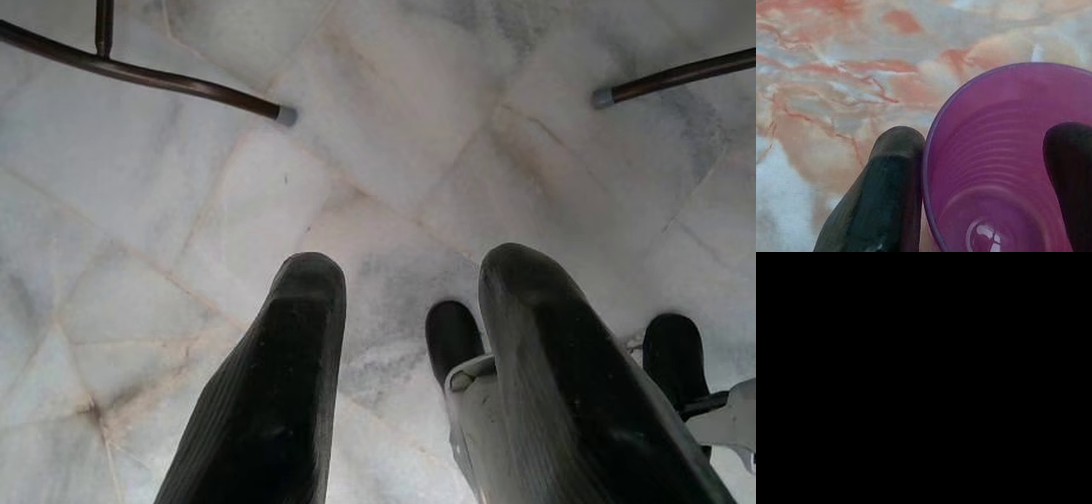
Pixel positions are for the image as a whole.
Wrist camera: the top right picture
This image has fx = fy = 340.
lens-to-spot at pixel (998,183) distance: 15 cm.
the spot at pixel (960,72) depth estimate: 20 cm.
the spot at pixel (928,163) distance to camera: 9 cm.
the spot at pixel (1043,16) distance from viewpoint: 23 cm.
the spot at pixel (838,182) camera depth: 16 cm.
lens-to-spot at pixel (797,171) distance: 16 cm.
